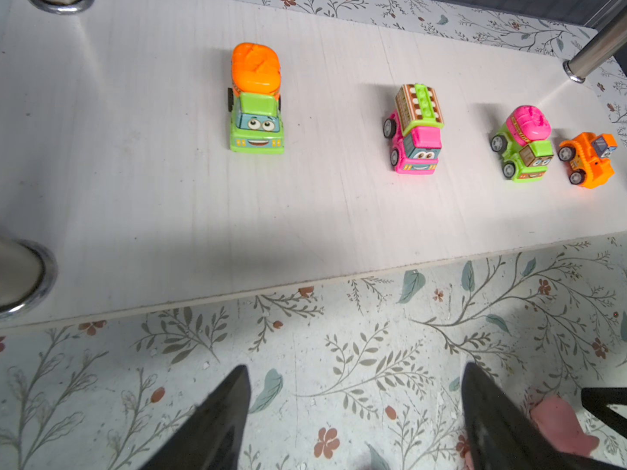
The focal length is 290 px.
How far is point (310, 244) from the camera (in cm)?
16.6
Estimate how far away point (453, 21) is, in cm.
41.6
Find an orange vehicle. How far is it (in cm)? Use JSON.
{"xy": [587, 151], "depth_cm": 25.0}
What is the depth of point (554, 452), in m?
0.062
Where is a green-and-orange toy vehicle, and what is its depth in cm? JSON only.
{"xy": [255, 135], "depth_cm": 16.0}
